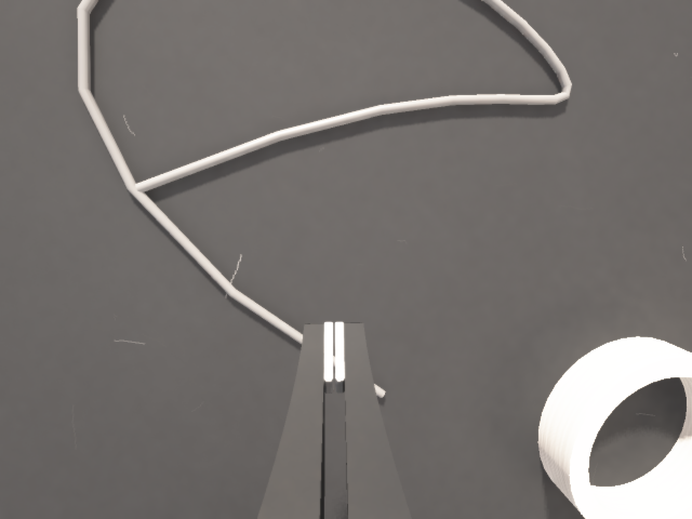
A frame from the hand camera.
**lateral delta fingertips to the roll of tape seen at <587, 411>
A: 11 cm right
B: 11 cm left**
A

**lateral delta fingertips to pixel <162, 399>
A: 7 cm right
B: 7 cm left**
B

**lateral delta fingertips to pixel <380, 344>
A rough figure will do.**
2 cm right

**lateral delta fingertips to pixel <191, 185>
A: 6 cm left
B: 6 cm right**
A

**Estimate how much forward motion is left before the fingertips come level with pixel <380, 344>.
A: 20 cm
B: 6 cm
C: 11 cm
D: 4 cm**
D

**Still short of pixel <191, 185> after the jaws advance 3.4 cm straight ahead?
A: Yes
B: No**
A

